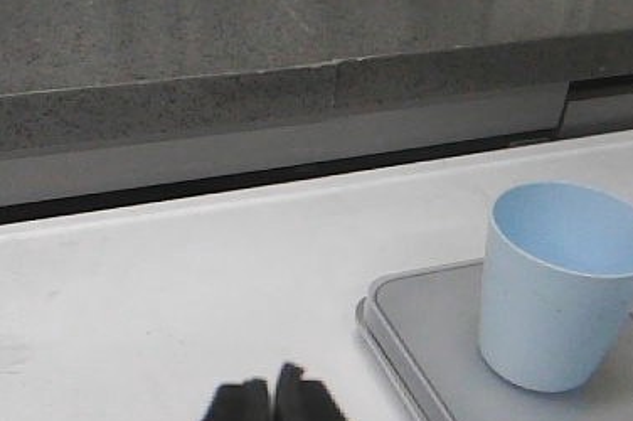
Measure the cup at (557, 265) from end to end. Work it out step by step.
True span ≈ 10.2 cm
Edge pixels: (498, 372), (600, 190)
Apparent span = √((600 - 498)² + (372 - 190)²) = 209 px
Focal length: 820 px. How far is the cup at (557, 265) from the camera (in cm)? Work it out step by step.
Distance = focal length · true span / apparent span = 820 · 10.2 / 209 = 40.0 cm
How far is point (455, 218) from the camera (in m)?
0.596
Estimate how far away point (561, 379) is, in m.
0.399
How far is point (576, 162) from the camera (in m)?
0.667
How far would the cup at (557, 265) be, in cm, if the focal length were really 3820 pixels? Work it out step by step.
Distance = focal length · true span / apparent span = 3820 · 10.2 / 209 = 186.4 cm
